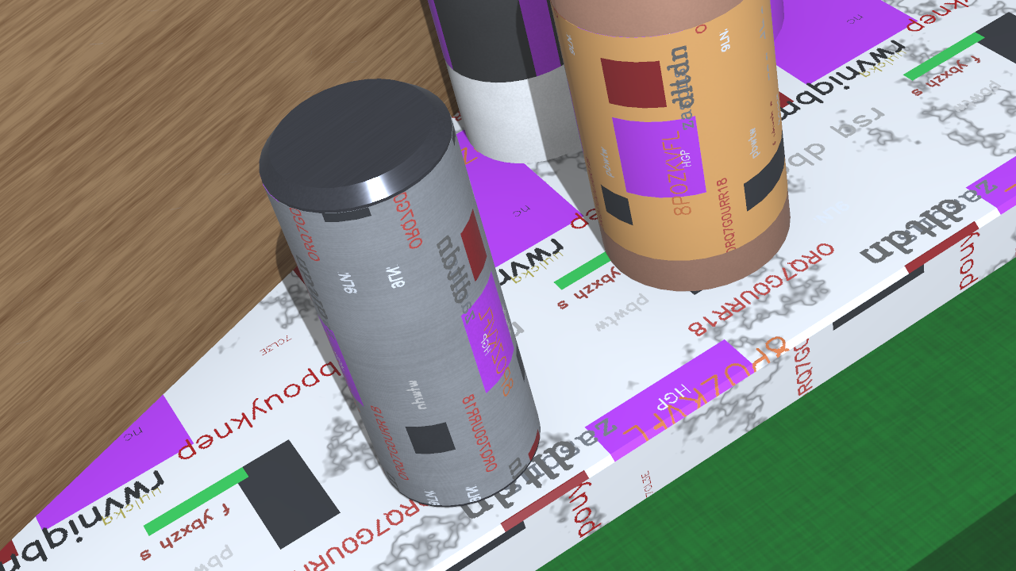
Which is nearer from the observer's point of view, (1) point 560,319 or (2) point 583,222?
(1) point 560,319

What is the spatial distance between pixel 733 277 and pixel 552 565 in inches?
29.06

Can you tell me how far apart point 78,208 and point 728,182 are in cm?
20.9

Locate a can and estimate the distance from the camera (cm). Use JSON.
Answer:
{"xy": [405, 286], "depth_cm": 39.4}

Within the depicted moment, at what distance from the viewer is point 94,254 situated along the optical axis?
1.583ft

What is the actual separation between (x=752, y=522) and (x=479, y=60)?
0.737m

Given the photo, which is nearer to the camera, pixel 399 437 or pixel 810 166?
pixel 399 437

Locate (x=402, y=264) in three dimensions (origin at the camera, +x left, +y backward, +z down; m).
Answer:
(0.028, -0.389, -0.006)

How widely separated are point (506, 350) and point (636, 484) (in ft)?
0.248

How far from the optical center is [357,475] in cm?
48.2

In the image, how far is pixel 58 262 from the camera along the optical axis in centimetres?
47.2

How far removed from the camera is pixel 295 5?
51.9cm

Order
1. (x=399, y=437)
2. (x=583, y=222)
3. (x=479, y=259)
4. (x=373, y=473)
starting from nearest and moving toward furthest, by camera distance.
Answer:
(x=479, y=259), (x=399, y=437), (x=373, y=473), (x=583, y=222)

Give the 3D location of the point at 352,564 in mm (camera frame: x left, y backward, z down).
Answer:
(48, -457, 86)

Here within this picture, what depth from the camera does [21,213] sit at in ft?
1.492

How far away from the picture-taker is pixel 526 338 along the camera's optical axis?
1.675 ft

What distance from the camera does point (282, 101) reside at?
0.529 metres

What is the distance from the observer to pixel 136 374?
0.514 meters
